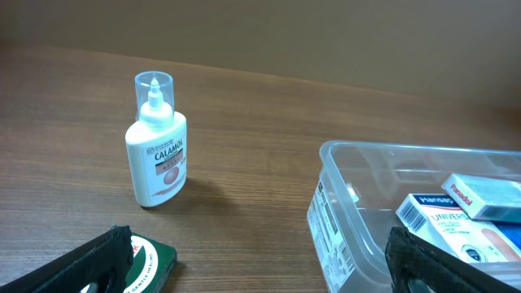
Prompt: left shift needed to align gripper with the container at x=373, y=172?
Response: no

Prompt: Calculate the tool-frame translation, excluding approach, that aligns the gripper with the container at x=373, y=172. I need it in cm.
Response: It's 12 centimetres to the right and 8 centimetres down in the gripper's frame.

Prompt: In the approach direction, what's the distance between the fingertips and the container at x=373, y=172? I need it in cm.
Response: Close to 17 centimetres.

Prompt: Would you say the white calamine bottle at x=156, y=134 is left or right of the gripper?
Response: I'm going with left.

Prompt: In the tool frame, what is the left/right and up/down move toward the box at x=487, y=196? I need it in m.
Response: Aligning the claw with the box at x=487, y=196 in the gripper frame takes 0.24 metres to the right and 0.10 metres down.

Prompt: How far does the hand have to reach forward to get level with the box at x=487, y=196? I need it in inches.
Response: 6 inches in the pointing direction.

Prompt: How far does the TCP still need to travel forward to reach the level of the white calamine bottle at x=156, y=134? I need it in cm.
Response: 14 centimetres forward.

